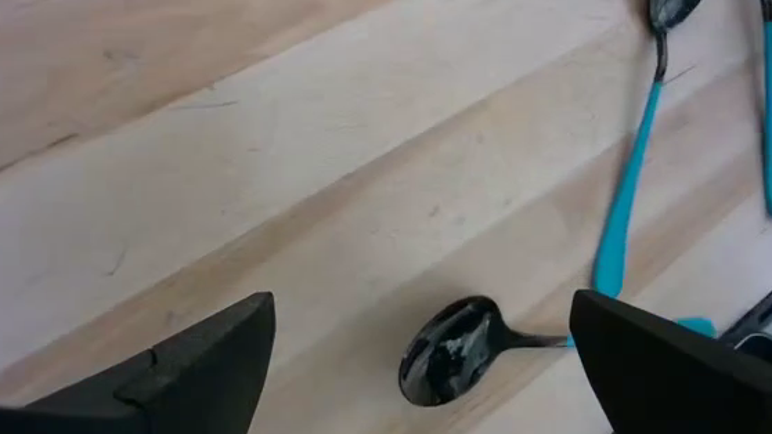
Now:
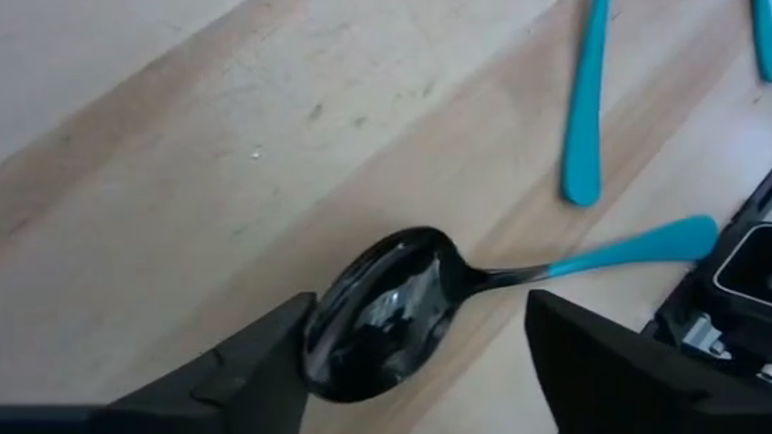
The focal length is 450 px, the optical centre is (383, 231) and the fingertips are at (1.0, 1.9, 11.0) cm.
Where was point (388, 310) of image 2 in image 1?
[454, 346]
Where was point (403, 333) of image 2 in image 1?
[460, 365]
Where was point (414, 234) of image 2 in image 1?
[477, 300]
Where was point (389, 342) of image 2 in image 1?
[451, 367]
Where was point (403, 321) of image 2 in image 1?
[460, 357]
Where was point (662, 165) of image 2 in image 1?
[675, 273]
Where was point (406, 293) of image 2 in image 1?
[465, 338]
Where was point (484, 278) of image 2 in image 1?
[517, 338]
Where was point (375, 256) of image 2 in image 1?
[453, 310]
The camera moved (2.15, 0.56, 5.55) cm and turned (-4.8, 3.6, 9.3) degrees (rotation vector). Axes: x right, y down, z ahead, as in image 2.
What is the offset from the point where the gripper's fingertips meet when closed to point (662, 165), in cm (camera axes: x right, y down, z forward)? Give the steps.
In image 1: (675, 273)
Lens distortion: small, but the shift is too small to rely on once the turn is undone
Depth by eye ≈ 17.5 cm
Right of the camera ≈ 11.0 cm
Down from the camera ≈ -2.6 cm
From the fingertips = (right, down, depth) - fingertips = (11.0, -2.6, 17.5) - (1.0, 1.9, 11.0) = (10.0, -4.5, 6.5) cm
Would the fingertips close on that exact spot? no
